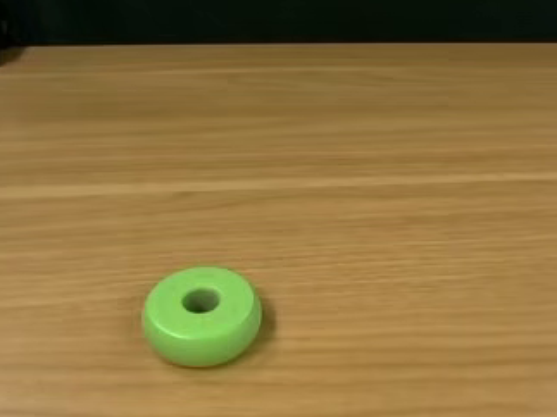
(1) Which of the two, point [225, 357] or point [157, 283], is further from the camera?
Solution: Point [157, 283].
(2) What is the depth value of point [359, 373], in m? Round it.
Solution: 0.29 m.
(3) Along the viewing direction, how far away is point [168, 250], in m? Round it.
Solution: 0.37 m.
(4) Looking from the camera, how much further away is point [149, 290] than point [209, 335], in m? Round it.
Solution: 0.05 m.
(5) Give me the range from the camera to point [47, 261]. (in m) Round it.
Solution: 0.36 m.
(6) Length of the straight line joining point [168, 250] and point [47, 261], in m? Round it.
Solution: 0.06 m.
